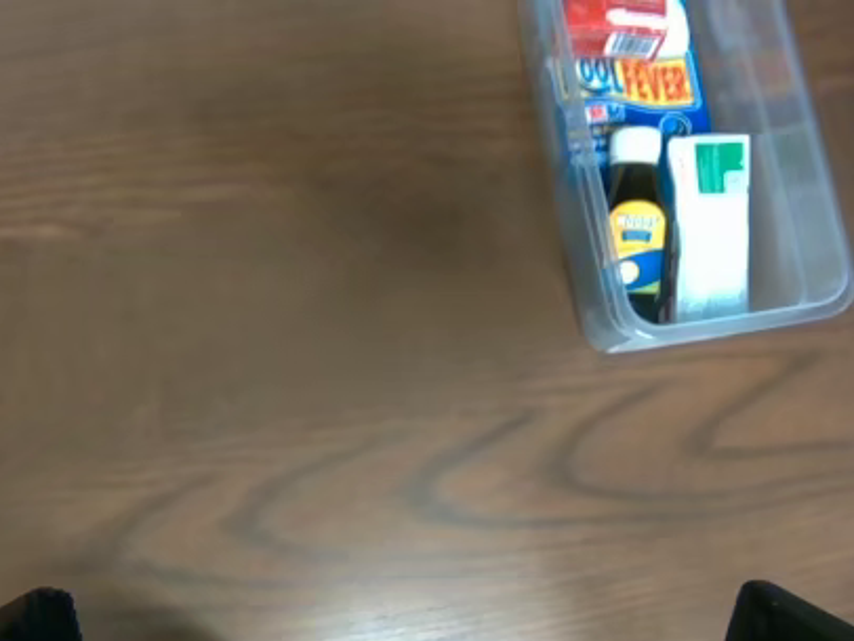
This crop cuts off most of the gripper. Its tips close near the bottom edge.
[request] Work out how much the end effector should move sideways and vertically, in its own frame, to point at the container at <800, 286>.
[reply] It's 255 mm right and 61 mm down in the gripper's frame.
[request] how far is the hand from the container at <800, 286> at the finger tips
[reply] 425 mm in a straight line.
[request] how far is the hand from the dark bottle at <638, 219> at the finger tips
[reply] 391 mm in a straight line.
